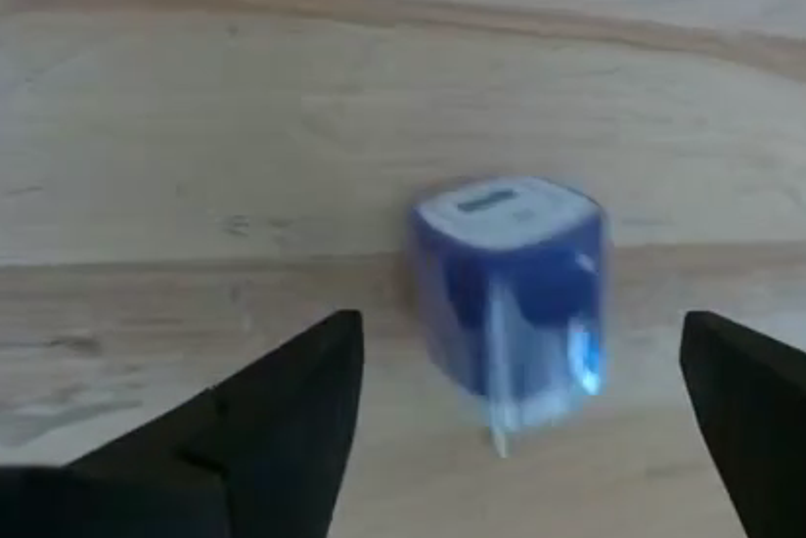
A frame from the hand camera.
1. What gripper opening do I need for the small blue-and-white plastic plug adapter at column 511, row 317? Roughly is fine.
32 mm
2. Next: overall length of the small blue-and-white plastic plug adapter at column 511, row 317. Roughly is fine.
46 mm
